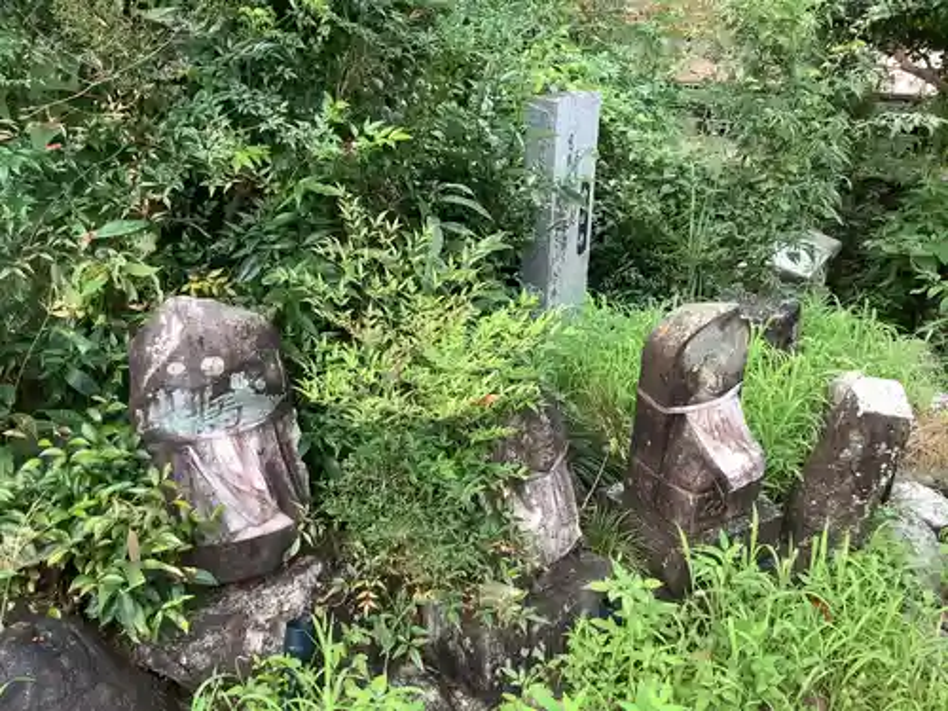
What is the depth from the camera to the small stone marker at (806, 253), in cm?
443.0
